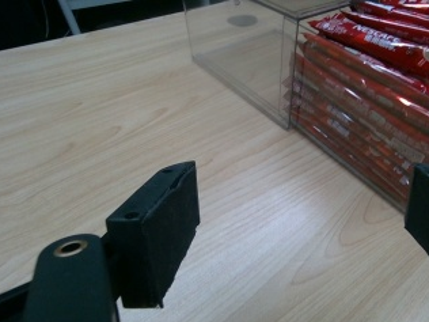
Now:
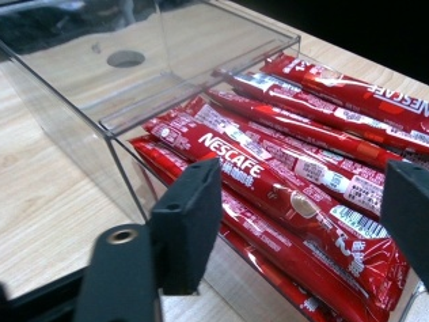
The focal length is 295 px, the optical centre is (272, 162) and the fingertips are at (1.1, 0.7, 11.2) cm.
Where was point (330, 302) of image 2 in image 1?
out of view
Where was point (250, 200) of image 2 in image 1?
[389, 61]
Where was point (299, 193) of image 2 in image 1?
out of view
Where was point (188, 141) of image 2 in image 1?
[344, 28]
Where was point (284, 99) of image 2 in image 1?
[403, 15]
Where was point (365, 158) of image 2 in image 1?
out of view
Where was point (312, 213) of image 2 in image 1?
out of view
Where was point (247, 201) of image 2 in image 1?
[387, 62]
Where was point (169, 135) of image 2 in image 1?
[329, 26]
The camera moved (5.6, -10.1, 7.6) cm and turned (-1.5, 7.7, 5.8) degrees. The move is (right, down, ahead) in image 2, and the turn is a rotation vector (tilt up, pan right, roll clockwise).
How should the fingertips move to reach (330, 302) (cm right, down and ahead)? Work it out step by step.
In image 1: out of view, so can't triangulate
Depth by eye: about 11.1 cm
Right of the camera = (x - centre x) * depth / focal length = (330 - 272) * 11.1 / 295 = 2.2 cm
Down from the camera = (y - centre y) * depth / focal length = (302 - 162) * 11.1 / 295 = 5.3 cm
Offset = (right, down, depth) - fingertips = (2.2, 5.3, 11.1) - (1.1, 0.7, 11.2) = (1.1, 4.6, -0.1) cm
Between the fingers? no
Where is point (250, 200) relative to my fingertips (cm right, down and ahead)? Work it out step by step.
In image 1: (389, 61)
Lens distortion: small
Without the rotation = (389, 61) rotated by (1.5, -7.7, -5.8) degrees = (335, 48)
Parallax in y = 48 - 200 = -152 px
Pixels from centre = 48 - 162 = -114 px
Depth = (focal length * move down - pixels from centre * move ahead) / parallax = (295 * (-10.1) - (-114) * 7.6) / (-152) = (-2979.5 - (-866.4)) / (-152) = -2113.1 / (-152) = 13.9 cm
Right of the camera = (x - centre x) * depth / focal length = (250 - 272) * 13.9 / 295 = -1.0 cm
Down from the camera = (y - centre y) * depth / focal length = (200 - 162) * 13.9 / 295 = 1.8 cm
Offset = (right, down, depth) - fingertips = (-1.0, 1.8, 13.9) - (1.1, 0.7, 11.2) = (-2.1, 1.1, 2.7) cm
Between the fingers? no
